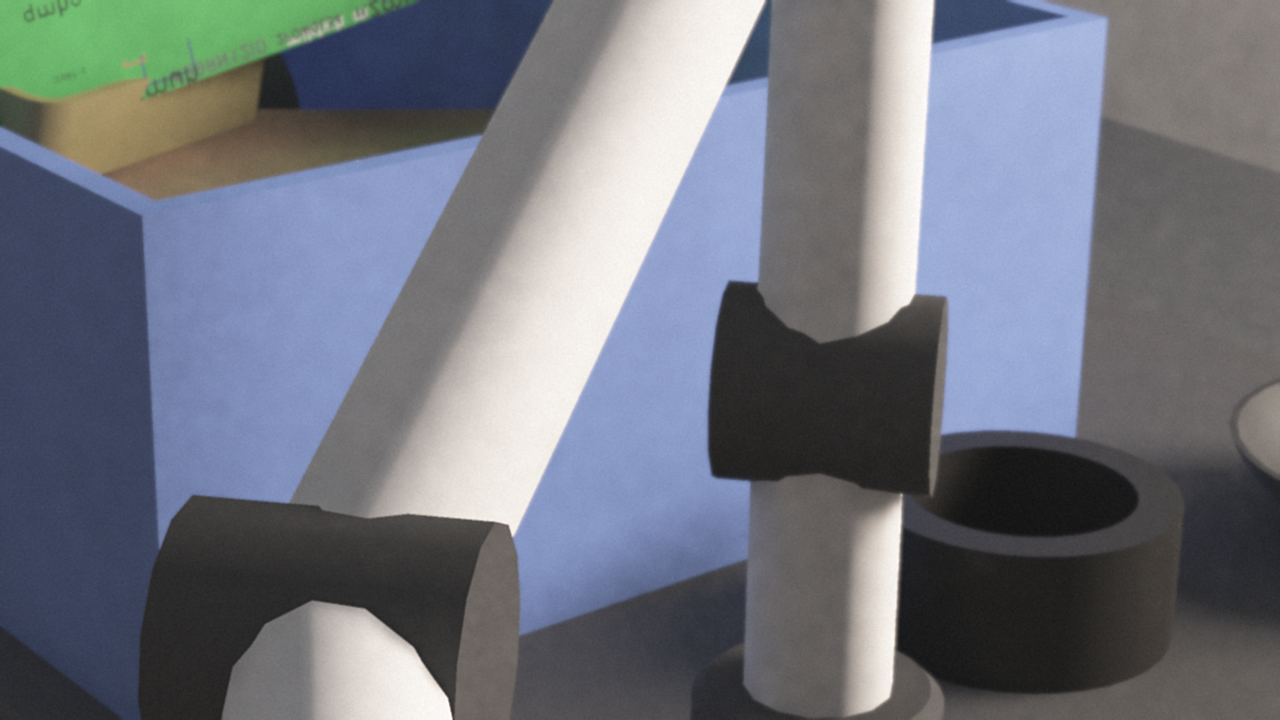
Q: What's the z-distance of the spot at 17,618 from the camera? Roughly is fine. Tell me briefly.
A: Close to 900 millimetres.
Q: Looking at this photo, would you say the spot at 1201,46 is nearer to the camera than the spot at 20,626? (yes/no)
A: no
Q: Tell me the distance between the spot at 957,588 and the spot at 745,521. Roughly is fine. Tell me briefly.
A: Around 113 millimetres.
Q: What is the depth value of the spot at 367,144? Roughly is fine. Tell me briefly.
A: Close to 1193 millimetres.
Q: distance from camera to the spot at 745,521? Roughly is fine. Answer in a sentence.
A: It's roughly 965 millimetres from the lens.
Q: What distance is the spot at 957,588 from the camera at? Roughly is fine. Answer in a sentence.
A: That's 872 millimetres.
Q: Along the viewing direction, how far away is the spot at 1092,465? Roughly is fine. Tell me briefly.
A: 935 millimetres, roughly.
